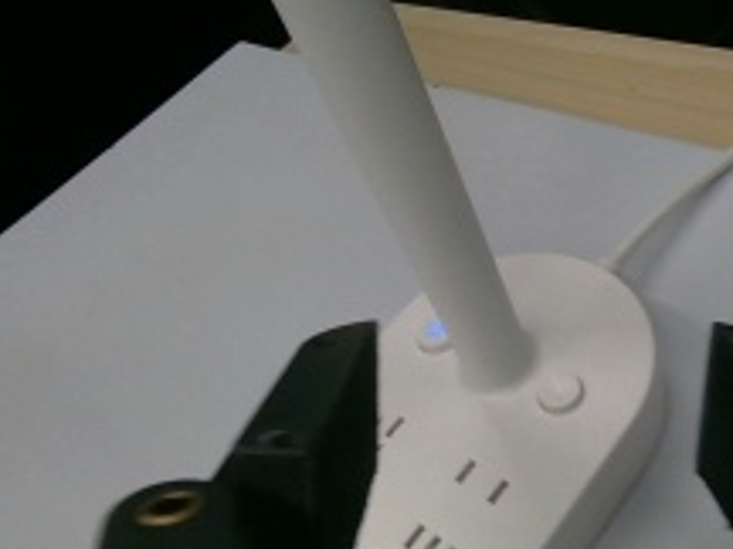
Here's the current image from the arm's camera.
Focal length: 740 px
The difference in camera distance, point <35, 225> minus point <527, 208>, is 0.170 m.
The segment joining point <307, 333> and point <402, 66> has a length of 0.185 m.
Point <402, 66> is at a depth of 0.162 m.
Straight-line distance, point <697, 350> to point <527, 208>: 0.109 m.
From the viewpoint of this photo, point <307, 333> is 0.330 m away.
As the crow flies, point <140, 479> to point <35, 225> is 0.246 m.
